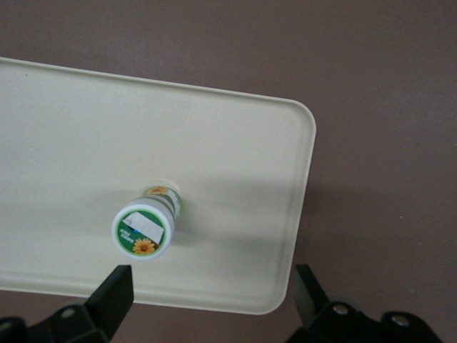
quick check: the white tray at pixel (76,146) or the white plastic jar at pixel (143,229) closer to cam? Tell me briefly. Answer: Closer: the white plastic jar
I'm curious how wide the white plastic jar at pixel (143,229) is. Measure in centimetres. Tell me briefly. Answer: Probably around 5.1cm.
